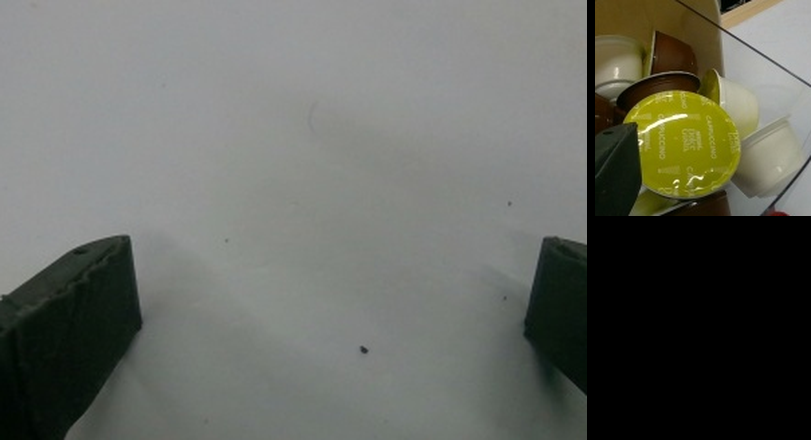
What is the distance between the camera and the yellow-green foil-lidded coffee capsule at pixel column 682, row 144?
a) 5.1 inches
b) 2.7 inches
a) 5.1 inches
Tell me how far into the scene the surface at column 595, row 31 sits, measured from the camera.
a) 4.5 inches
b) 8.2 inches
b) 8.2 inches
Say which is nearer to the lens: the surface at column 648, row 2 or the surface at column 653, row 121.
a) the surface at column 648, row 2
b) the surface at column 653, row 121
b) the surface at column 653, row 121
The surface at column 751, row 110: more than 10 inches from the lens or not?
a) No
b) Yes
a) No
